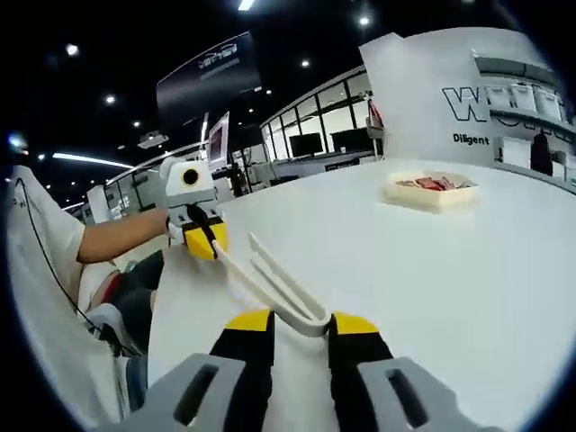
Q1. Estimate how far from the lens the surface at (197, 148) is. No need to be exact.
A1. About 448 centimetres.

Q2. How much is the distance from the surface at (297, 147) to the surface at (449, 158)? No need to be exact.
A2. About 223 centimetres.

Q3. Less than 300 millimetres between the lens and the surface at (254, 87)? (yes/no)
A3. No.

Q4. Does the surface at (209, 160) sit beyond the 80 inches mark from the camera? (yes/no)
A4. No.

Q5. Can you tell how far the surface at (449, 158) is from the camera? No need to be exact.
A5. About 172 centimetres.

